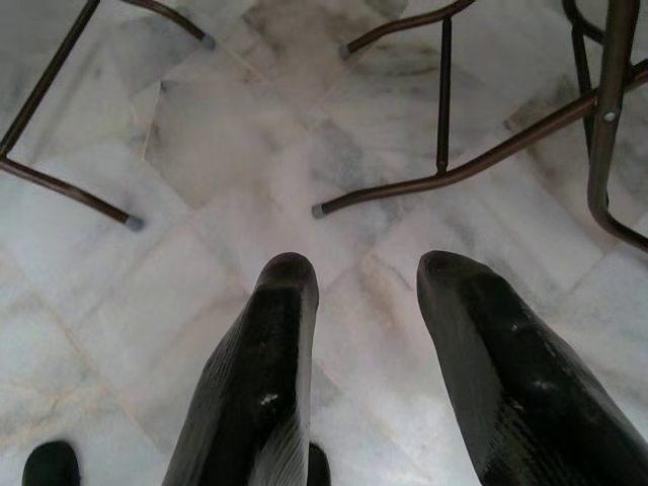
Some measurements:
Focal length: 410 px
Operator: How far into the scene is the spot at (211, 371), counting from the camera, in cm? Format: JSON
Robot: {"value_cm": 6.4}
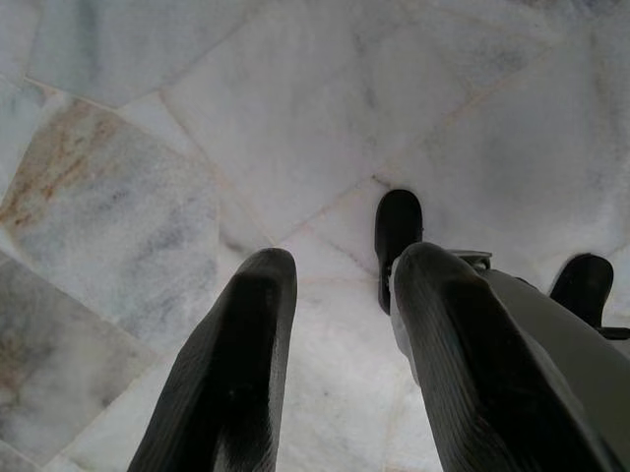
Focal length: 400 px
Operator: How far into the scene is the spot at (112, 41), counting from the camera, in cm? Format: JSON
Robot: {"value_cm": 66.6}
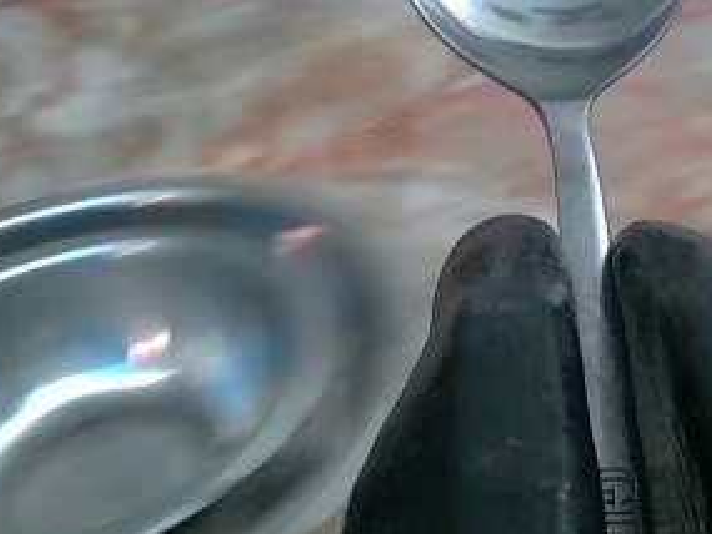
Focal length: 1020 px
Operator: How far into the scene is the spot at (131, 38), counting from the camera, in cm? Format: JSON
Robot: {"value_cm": 58.5}
